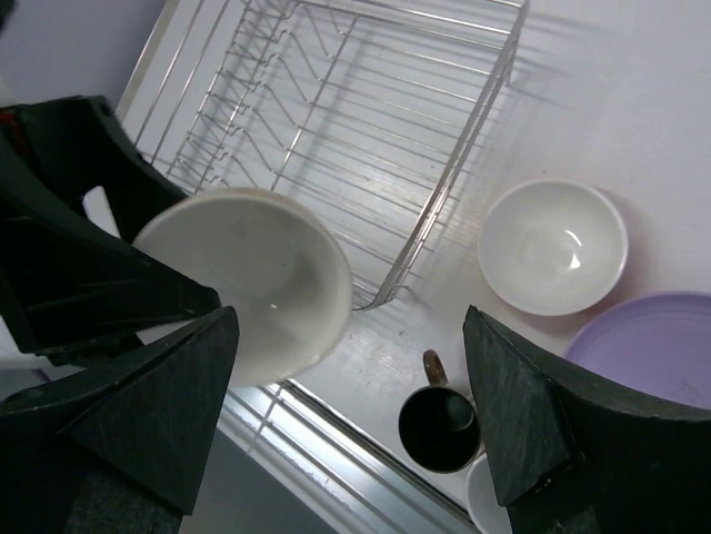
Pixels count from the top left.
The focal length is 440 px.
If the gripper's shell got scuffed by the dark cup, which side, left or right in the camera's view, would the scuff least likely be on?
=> left
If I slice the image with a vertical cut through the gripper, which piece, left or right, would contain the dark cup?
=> right
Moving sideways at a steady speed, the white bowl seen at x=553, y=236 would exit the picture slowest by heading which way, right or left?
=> left
